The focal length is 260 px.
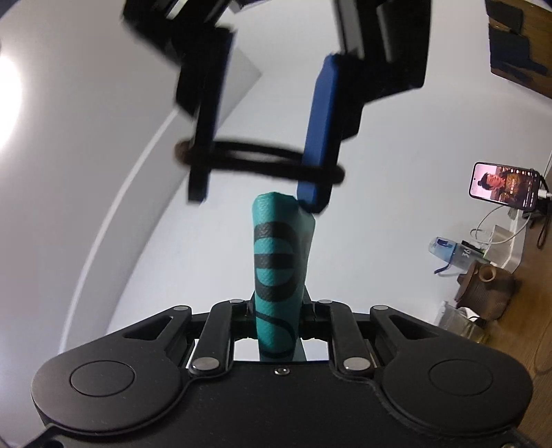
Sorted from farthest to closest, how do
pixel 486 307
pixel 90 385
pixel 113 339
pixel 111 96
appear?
pixel 111 96, pixel 486 307, pixel 113 339, pixel 90 385

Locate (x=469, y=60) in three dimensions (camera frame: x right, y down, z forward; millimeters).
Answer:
(776, -696, 672)

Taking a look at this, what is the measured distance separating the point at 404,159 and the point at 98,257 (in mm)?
1664

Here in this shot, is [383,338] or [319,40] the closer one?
[383,338]

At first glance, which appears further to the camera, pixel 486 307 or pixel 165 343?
pixel 486 307

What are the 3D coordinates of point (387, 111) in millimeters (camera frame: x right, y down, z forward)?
(449, -500, 945)

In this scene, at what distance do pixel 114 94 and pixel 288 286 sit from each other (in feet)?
5.132

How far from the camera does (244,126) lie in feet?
4.740

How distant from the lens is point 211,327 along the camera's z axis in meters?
0.082

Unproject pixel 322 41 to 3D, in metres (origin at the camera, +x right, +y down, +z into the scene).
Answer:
(0.217, -0.996, 1.089)

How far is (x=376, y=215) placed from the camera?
2.737ft

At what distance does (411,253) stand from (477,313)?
0.387 meters

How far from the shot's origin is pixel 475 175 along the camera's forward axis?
349 mm

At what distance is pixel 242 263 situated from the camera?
103.4 cm

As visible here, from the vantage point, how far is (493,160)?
0.647 meters

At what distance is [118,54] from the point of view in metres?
0.977

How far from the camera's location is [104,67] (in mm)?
958

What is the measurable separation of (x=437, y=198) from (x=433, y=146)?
21.5 cm

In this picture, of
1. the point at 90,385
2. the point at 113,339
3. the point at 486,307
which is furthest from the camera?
the point at 486,307

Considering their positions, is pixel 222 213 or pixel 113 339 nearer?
pixel 113 339

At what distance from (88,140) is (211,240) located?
3.082 ft

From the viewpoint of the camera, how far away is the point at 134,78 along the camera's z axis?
110.4cm

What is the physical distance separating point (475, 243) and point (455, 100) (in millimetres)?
613
